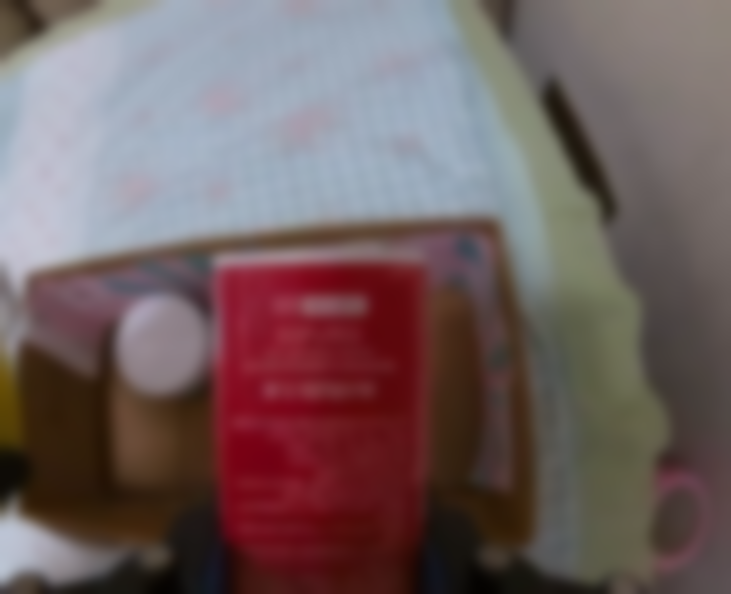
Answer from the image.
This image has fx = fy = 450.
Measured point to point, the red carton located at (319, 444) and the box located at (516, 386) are 15.2 cm apart.
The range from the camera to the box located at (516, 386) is 20.8 cm.
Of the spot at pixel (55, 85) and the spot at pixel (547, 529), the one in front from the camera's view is the spot at pixel (547, 529).
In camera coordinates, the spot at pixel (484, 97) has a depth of 37.1 cm.
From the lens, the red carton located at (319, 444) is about 8.2 cm away.
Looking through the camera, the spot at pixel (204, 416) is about 30.6 cm away.
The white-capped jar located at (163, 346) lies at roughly 27.2 cm from the camera.
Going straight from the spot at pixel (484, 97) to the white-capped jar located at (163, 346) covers 34.0 cm.
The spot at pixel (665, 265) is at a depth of 43.5 cm.
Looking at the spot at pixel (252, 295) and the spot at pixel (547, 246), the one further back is the spot at pixel (547, 246).
